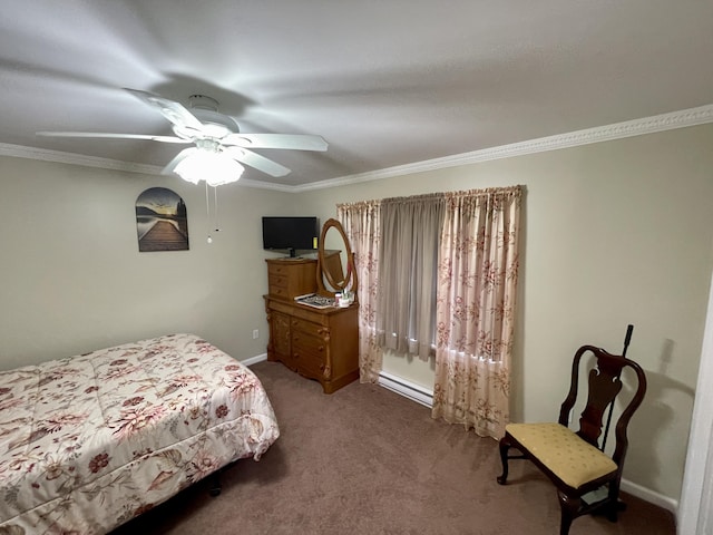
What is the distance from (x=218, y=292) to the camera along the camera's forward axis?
3.29 m

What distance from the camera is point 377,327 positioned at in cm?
301

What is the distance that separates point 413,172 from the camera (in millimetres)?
2646

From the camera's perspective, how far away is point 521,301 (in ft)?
6.97

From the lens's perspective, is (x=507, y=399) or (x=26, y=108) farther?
(x=507, y=399)

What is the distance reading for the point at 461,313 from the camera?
2.36 meters

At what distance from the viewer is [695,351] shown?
1.55m

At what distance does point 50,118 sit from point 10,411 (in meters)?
1.70

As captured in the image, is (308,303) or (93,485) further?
(308,303)

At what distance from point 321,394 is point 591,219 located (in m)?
2.73

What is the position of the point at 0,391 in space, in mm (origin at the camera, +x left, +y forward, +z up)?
(2308, 1804, -805)

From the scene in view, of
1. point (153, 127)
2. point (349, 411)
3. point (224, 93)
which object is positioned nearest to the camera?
point (224, 93)

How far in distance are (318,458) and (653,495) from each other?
2143 millimetres

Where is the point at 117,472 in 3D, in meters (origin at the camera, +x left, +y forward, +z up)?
(1.20, 1.40, -1.03)

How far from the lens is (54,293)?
2.31 metres

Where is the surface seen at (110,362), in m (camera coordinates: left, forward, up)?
(1.94, 2.20, -0.75)

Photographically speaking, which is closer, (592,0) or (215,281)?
(592,0)

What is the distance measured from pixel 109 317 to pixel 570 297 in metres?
3.84

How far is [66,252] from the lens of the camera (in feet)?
7.68

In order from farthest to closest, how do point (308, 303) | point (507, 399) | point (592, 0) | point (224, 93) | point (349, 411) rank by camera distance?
point (308, 303), point (349, 411), point (507, 399), point (224, 93), point (592, 0)

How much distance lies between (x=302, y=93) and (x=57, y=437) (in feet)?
6.83

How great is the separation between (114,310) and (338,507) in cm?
257

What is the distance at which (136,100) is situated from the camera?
139cm
